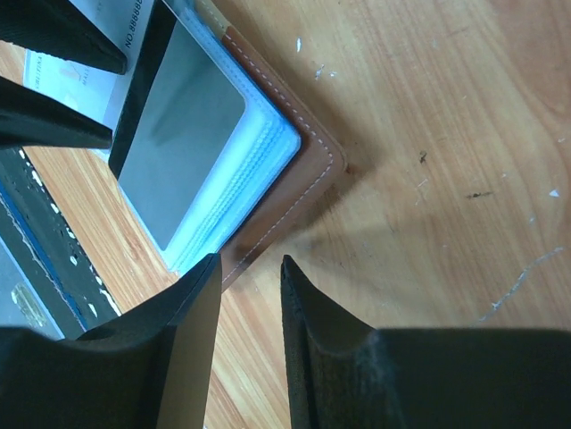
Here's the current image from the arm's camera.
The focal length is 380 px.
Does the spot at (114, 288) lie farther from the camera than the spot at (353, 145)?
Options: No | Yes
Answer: Yes
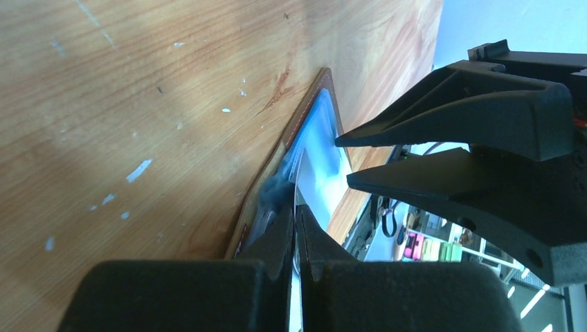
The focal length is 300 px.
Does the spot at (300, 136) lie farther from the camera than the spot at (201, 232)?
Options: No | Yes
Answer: Yes
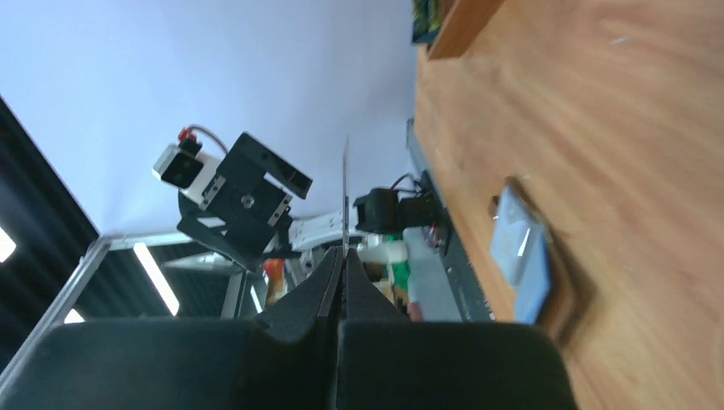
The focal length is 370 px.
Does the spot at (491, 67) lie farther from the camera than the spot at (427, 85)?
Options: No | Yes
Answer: No
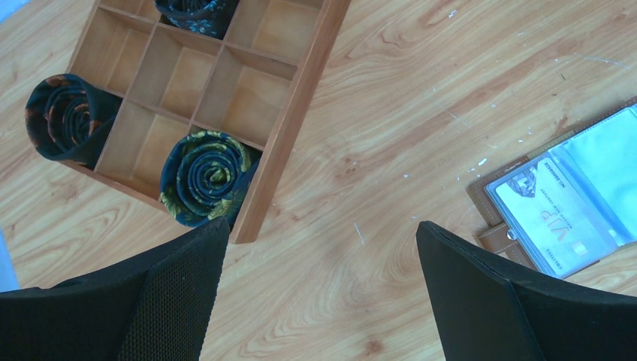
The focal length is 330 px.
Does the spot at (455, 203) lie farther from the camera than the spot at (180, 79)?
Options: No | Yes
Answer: No
